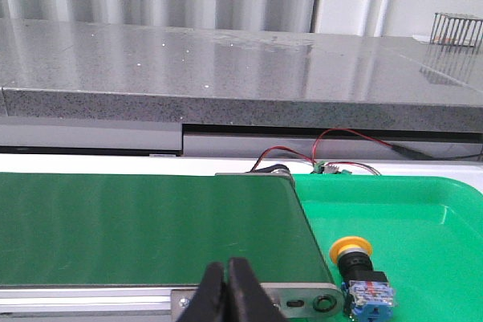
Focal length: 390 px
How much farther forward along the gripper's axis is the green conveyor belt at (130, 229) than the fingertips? Roughly 17.3 centimeters
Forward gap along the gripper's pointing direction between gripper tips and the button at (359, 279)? Roughly 17.5 centimeters
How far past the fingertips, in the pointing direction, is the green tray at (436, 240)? Roughly 27.5 centimeters
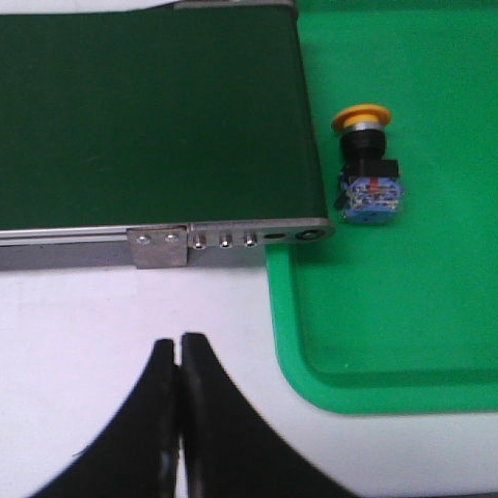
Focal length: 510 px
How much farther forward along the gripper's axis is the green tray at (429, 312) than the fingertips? Roughly 18.9 centimeters
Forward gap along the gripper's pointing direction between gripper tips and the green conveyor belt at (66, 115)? Roughly 20.1 centimeters
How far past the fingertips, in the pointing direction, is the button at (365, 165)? Roughly 22.4 centimeters
